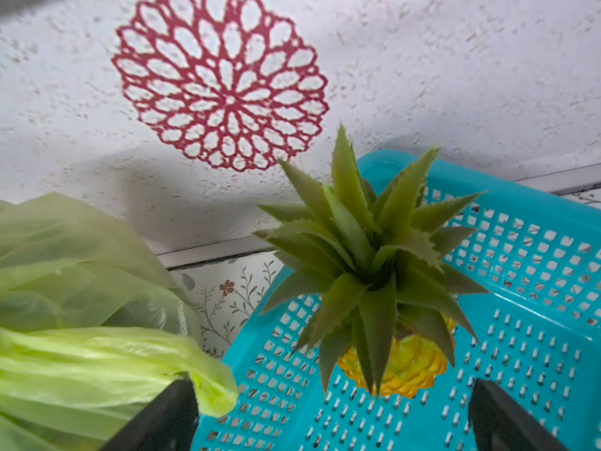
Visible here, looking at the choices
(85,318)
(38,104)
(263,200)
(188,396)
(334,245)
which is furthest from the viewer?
(263,200)

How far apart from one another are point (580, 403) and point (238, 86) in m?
0.362

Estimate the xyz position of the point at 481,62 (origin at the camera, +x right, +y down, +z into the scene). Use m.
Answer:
(0.149, -0.124, 0.242)

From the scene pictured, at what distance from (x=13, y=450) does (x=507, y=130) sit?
42.0cm

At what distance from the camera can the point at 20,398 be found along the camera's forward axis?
17.5cm

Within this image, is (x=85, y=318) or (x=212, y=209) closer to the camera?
(x=85, y=318)

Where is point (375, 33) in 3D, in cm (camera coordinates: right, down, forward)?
(5.7, -13.4, 22.9)

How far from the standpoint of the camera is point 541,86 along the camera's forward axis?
25.7 cm

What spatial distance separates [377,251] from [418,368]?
0.340 feet

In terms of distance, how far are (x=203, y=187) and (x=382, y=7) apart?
25.4 cm

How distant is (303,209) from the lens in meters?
0.151

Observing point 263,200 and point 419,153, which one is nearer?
point 419,153

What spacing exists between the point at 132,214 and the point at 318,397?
30.1 centimetres

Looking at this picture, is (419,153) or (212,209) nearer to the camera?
(419,153)

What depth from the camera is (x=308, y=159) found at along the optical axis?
338 mm

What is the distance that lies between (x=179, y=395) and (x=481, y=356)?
0.264m

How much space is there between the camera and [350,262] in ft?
0.468

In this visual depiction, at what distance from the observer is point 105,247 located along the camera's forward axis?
25.0cm

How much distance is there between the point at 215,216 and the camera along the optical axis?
42.0 cm

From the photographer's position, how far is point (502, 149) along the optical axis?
1.038ft

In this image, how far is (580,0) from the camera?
20.2cm

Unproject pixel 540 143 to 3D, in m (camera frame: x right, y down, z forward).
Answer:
(0.255, -0.081, 0.308)

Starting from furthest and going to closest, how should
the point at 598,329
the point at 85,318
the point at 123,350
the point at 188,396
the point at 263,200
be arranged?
the point at 263,200
the point at 598,329
the point at 85,318
the point at 123,350
the point at 188,396
